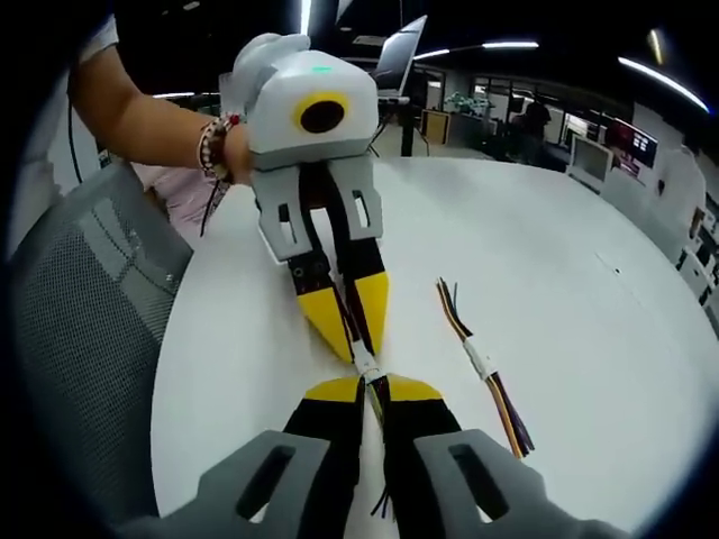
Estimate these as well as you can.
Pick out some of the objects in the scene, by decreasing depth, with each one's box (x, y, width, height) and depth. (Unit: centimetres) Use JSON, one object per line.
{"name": "green plant", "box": [444, 92, 49, 24], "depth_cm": 407.5}
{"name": "monitor", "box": [509, 97, 16, 16], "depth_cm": 296.7}
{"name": "beaded bracelet", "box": [198, 113, 41, 68], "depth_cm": 15.2}

